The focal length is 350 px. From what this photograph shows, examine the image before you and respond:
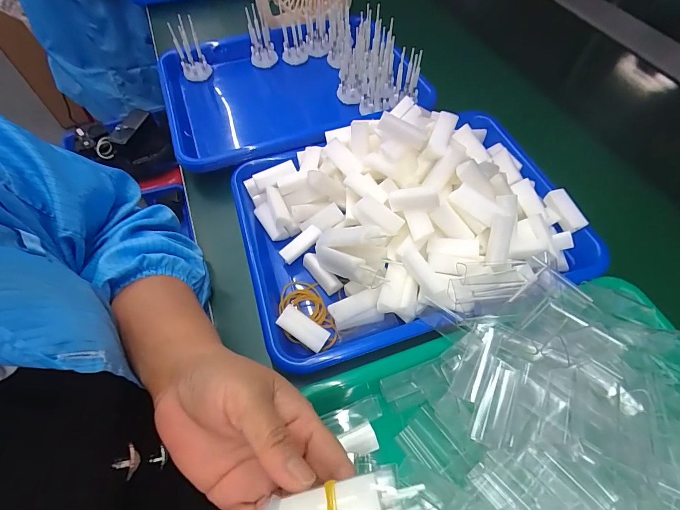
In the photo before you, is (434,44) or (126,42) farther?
(434,44)

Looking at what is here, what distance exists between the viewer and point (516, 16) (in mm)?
869

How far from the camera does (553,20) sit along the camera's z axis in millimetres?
891

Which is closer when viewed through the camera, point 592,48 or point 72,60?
point 72,60

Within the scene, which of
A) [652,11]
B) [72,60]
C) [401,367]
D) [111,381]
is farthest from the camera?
[652,11]

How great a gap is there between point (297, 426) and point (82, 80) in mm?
1144

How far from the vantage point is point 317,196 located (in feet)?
1.199

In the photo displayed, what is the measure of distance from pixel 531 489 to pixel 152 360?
25.9cm

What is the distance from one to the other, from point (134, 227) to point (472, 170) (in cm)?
30.6

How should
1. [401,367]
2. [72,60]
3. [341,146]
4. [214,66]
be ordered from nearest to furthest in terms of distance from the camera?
[401,367]
[341,146]
[214,66]
[72,60]

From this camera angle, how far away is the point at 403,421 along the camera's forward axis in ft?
0.924

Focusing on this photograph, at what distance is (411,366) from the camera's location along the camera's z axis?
283mm

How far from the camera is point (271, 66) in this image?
51.6 centimetres

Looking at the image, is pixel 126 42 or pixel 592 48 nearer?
pixel 126 42

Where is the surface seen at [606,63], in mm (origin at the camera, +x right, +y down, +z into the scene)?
(851, -611, 1111)

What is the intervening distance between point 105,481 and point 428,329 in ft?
0.774

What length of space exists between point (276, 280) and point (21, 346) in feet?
0.684

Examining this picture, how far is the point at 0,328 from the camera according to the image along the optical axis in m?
0.150

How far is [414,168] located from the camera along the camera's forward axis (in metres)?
0.341

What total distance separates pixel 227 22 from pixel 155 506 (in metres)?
0.696

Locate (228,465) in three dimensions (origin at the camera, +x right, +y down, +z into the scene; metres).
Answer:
(-0.064, 0.122, 0.201)

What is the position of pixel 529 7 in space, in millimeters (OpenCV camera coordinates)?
(454, -591, 833)

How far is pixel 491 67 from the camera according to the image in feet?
3.420
